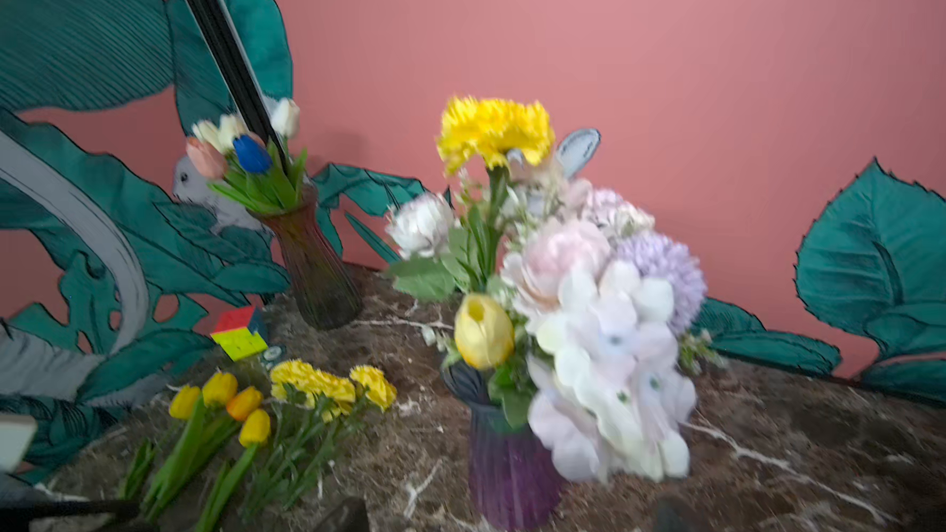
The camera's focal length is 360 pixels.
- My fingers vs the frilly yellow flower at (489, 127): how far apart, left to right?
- 1.2 cm left, roughly.
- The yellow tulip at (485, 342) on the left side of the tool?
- Yes
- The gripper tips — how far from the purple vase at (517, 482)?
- Close to 25.4 cm.
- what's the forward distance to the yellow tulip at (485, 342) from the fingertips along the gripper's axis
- 9.4 cm or so.
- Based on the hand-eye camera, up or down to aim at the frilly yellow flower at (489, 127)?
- Should be up.
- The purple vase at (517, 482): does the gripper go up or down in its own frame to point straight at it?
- You'd move down.
